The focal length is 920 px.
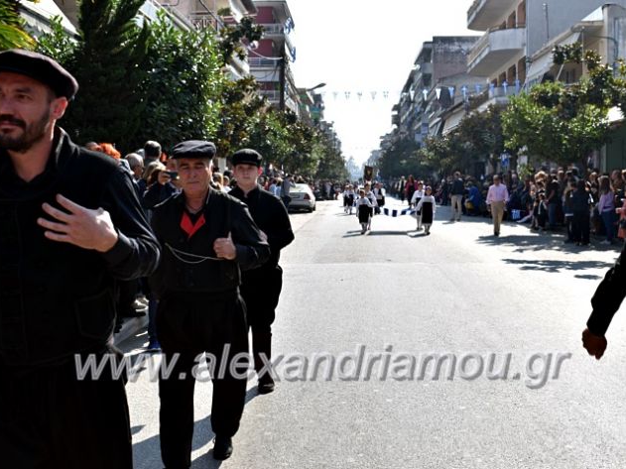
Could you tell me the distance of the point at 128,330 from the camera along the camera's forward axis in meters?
9.06

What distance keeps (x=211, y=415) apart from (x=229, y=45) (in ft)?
87.1

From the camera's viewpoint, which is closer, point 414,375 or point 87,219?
point 87,219

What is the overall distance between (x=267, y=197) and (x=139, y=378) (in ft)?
6.27

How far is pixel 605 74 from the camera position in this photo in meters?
25.3

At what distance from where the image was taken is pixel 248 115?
36497mm

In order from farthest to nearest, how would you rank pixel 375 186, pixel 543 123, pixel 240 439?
pixel 375 186 → pixel 543 123 → pixel 240 439

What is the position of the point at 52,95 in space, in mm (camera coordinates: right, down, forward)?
(-815, -434, 2884)

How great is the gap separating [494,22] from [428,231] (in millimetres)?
46129

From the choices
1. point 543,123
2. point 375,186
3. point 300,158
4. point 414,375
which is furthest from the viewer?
point 300,158

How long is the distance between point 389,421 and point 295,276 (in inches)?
358

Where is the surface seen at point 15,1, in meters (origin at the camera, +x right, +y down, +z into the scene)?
(-3.34, -2.61, 10.35)

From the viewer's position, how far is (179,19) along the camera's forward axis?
127 feet

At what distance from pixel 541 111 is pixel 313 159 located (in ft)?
156

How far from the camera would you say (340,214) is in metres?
40.2

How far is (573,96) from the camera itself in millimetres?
30958

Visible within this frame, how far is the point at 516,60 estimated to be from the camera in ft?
198

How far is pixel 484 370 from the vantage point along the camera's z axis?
7166mm

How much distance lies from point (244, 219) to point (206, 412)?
1.61 m

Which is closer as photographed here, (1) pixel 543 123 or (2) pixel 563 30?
(1) pixel 543 123

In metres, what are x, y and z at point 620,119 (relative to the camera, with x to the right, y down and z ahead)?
(10.49, -3.92, 31.27)

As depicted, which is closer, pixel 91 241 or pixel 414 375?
pixel 91 241

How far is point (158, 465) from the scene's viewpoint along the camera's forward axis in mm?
4938
